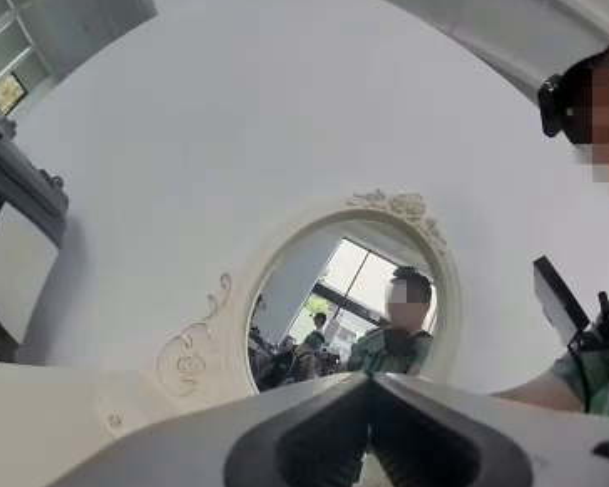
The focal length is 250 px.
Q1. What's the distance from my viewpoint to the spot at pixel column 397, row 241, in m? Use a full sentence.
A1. The distance from the camera to the spot at pixel column 397, row 241 is 0.68 m.

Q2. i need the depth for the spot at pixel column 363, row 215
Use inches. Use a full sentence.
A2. Relative to the camera, the spot at pixel column 363, row 215 sits at a depth of 27 in.

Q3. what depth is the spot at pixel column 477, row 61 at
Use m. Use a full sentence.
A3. The spot at pixel column 477, row 61 lies at roughly 1.13 m from the camera.

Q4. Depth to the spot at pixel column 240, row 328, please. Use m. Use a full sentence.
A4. In camera coordinates, the spot at pixel column 240, row 328 has a depth of 0.57 m.

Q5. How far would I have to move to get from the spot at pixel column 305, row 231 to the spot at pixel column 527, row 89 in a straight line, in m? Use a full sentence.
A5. The real-world distance between the spot at pixel column 305, row 231 and the spot at pixel column 527, row 89 is approximately 5.33 m.

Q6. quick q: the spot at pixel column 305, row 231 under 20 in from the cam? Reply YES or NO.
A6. NO

